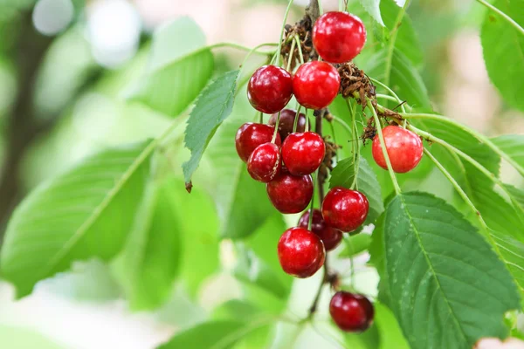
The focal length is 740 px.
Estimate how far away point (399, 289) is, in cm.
29.3
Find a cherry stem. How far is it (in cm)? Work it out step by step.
Position in the image: (383, 147)
Opposite edges: (368, 99), (398, 194)
Apparent size = √((398 - 368)² + (194 - 99)²) = 100 px
Real size ≈ 4.0 cm
Depth = focal length · real size / apparent size = 740 · 4.0 / 100 = 29.6 cm
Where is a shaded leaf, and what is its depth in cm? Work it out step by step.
Position in the image: (208, 118)
Opposite edges: (185, 181), (229, 71)
Apparent size = √((229 - 185)² + (181 - 71)²) = 118 px
Real size ≈ 4.8 cm
Depth = focal length · real size / apparent size = 740 · 4.8 / 118 = 30.1 cm
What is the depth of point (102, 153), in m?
0.437
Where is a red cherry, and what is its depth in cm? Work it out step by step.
Position in the image: (398, 149)
Opposite edges: (373, 141), (421, 155)
Apparent size = √((421 - 373)² + (155 - 141)²) = 50 px
Real size ≈ 2.0 cm
Depth = focal length · real size / apparent size = 740 · 2.0 / 50 = 29.6 cm
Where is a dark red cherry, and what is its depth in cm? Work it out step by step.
Position in the image: (339, 37)
Opposite edges: (313, 37), (365, 35)
Apparent size = √((365 - 313)² + (37 - 35)²) = 52 px
Real size ≈ 2.0 cm
Depth = focal length · real size / apparent size = 740 · 2.0 / 52 = 28.5 cm
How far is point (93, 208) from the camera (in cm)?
43.2
